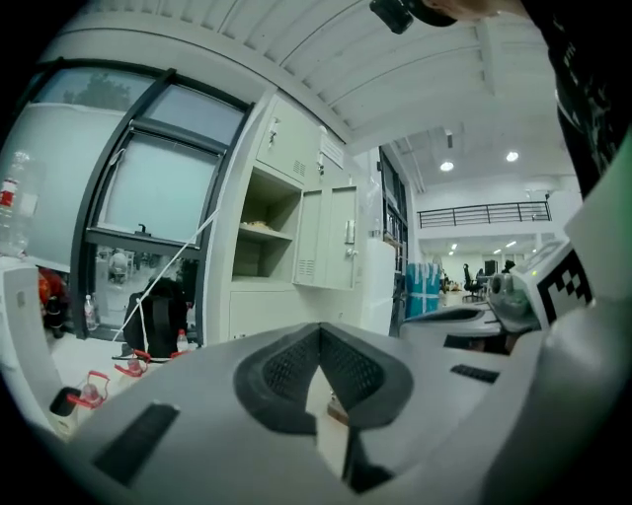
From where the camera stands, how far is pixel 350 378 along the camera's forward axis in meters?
0.067

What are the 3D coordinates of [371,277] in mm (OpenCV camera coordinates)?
(408, 192, 1058)

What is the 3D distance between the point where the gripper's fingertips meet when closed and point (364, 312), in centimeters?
105.8

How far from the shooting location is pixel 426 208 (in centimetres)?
460.1

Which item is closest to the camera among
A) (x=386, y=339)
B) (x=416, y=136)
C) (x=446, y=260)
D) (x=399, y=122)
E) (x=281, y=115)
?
(x=386, y=339)

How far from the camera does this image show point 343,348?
76 millimetres

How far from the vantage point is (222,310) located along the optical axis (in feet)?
1.324

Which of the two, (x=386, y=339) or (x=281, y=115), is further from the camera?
(x=281, y=115)

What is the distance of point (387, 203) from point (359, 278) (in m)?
3.131

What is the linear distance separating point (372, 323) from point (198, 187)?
1692 mm

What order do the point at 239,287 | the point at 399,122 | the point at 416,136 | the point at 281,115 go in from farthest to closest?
the point at 416,136, the point at 399,122, the point at 281,115, the point at 239,287

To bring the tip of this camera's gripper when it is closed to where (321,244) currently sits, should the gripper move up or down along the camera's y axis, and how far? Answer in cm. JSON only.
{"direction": "up", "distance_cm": 8.4}

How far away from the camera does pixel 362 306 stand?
1037 millimetres

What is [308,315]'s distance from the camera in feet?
2.155

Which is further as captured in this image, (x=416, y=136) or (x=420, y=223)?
(x=420, y=223)

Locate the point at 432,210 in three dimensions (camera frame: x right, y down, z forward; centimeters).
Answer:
(414.0, -148.8, 447.2)

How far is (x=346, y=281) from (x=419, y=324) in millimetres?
412

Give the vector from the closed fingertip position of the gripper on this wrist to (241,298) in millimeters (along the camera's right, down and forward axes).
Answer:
(-256, 101, 340)

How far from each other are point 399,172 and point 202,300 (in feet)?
18.828

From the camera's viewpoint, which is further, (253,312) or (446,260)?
(446,260)

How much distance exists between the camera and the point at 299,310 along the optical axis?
24.52 inches

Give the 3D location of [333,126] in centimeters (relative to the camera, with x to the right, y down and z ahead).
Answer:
(19.9, -150.7, 147.3)

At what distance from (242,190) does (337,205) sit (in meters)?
0.364

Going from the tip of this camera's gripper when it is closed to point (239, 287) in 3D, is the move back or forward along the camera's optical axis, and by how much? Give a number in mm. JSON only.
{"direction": "forward", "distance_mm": 337}

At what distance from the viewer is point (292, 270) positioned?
2.005 ft

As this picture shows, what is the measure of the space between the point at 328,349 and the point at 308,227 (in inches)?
22.09

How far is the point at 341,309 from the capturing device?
2.747ft
